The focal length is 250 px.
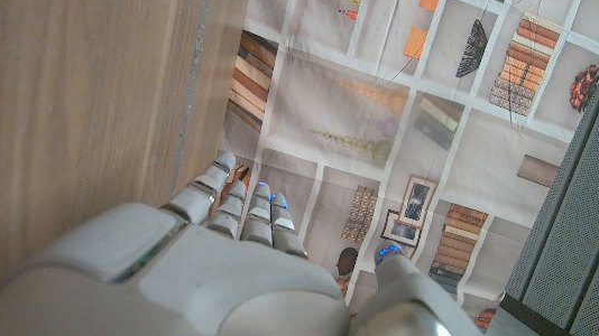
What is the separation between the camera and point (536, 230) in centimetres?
134.8

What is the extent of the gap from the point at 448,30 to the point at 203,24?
21.33 inches

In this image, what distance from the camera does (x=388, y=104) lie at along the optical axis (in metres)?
0.604

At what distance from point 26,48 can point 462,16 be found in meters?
0.726

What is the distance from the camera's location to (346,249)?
2.112ft

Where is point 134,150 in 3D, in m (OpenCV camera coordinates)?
(-0.135, -0.013, 0.196)

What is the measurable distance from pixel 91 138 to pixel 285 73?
0.468m

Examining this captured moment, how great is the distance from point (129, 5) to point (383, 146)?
21.88 inches

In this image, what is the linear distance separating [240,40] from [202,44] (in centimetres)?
26.2

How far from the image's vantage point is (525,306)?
130.5 cm

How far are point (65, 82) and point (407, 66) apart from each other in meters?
0.620

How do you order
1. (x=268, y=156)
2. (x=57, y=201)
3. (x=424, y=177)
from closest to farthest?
1. (x=57, y=201)
2. (x=268, y=156)
3. (x=424, y=177)

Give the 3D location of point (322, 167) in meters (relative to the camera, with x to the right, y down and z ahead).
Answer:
(0.052, 0.000, 0.606)

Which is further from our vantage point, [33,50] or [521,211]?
[521,211]

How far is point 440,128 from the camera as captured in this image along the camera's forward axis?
2.057ft

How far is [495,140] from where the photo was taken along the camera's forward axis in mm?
647

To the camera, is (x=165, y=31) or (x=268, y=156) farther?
(x=268, y=156)

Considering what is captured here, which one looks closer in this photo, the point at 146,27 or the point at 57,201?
the point at 57,201

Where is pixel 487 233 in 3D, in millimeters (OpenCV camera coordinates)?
(486, 160, 687)

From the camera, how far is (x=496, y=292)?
0.718m

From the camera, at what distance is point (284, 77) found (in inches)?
22.35

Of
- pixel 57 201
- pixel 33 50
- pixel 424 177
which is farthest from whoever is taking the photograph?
pixel 424 177

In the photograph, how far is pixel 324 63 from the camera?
0.575 m
